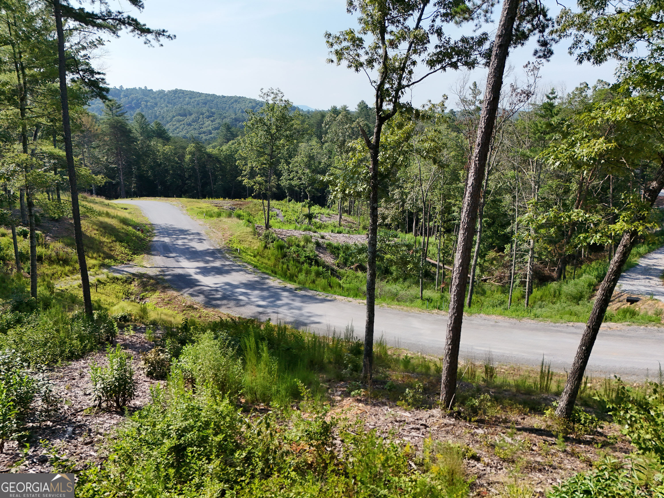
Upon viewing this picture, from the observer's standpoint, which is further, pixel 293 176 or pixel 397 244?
pixel 293 176

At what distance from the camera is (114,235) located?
2052 cm

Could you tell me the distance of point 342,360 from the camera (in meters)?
8.52

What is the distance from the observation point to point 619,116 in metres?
5.01

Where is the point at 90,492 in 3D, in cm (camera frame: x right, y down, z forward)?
(-220, 222, 301)

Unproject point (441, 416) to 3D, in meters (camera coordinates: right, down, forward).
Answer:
(1.93, 2.95, 5.81)

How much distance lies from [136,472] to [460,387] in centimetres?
623

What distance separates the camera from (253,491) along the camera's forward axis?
128 inches

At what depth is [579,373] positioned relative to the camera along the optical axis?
5.85 m

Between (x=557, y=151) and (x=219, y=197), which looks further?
(x=219, y=197)

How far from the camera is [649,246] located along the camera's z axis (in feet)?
78.6

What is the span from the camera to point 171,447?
379 cm

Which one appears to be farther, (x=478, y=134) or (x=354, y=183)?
(x=354, y=183)

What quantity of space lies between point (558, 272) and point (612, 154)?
1748 cm

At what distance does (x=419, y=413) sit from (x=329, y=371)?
260cm

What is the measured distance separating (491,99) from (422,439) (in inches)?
218

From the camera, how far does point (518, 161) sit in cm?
1670

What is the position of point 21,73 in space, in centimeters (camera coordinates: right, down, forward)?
(-1083, -613, 1154)

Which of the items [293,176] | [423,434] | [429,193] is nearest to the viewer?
[423,434]

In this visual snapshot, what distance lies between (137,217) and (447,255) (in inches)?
1013

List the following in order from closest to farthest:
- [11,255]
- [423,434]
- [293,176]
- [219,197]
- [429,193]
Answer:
[423,434] → [11,255] → [429,193] → [293,176] → [219,197]

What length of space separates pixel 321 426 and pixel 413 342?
257 inches

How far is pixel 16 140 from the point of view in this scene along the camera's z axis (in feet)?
44.8
